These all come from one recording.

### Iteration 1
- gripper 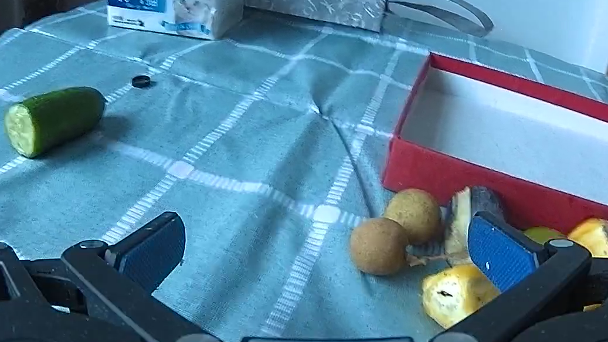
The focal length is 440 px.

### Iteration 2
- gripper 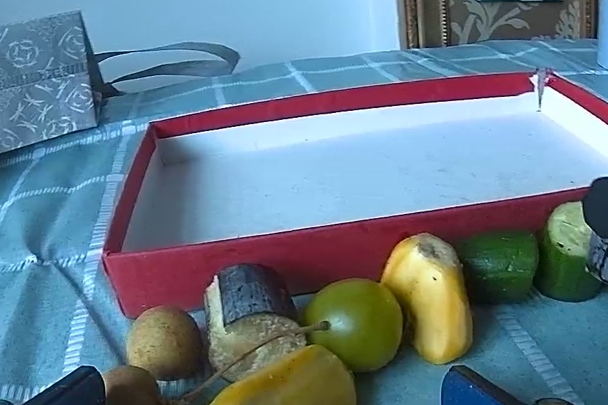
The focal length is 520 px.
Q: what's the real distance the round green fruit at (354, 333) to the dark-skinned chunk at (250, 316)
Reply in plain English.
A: Somewhere around 3.5 centimeters.
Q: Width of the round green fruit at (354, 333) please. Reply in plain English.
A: Around 3.5 centimeters, I'd say.
